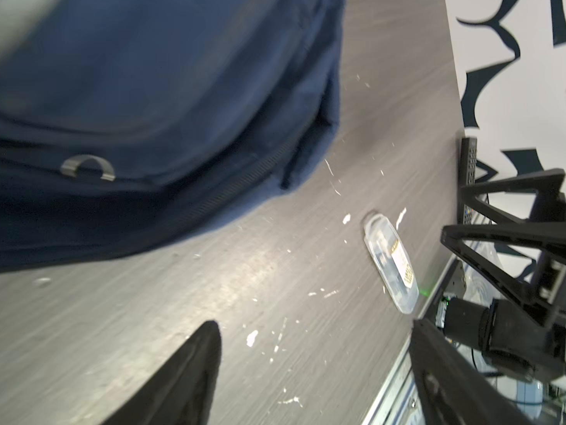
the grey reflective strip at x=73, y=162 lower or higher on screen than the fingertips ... higher
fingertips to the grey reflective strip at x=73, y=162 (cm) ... 12.6
